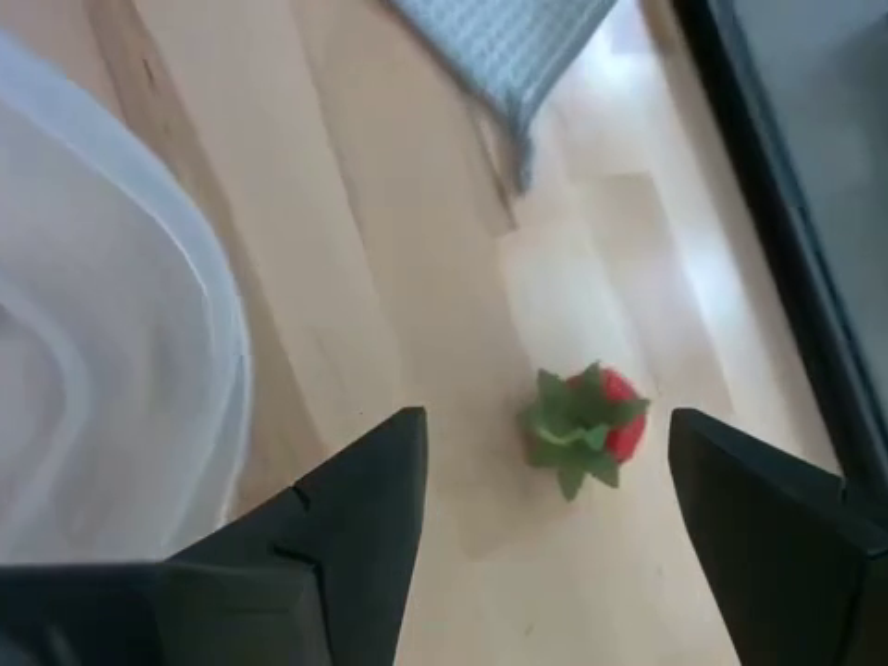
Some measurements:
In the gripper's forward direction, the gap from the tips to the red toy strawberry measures 2.9 inches.
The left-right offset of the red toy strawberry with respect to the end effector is 0.6 inches right.
